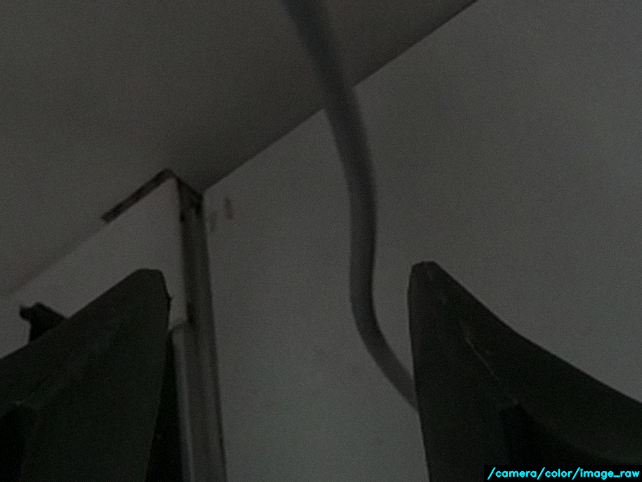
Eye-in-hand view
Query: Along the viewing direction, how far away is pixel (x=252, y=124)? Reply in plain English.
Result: Looks like 0.800 meters.
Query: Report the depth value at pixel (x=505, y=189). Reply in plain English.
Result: The depth is 0.529 meters.
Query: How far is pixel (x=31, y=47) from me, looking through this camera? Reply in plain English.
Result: Estimated at 0.696 meters.
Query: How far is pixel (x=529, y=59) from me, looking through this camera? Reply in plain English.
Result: The camera is 0.581 meters from pixel (x=529, y=59).
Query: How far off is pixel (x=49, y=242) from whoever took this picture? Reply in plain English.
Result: Depth: 0.846 meters.
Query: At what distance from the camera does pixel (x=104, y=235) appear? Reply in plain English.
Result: Somewhere near 0.817 meters.
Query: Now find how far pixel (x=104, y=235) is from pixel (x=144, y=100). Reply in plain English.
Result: Roughly 0.152 meters in a straight line.
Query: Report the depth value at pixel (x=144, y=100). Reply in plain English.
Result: Around 0.756 meters.
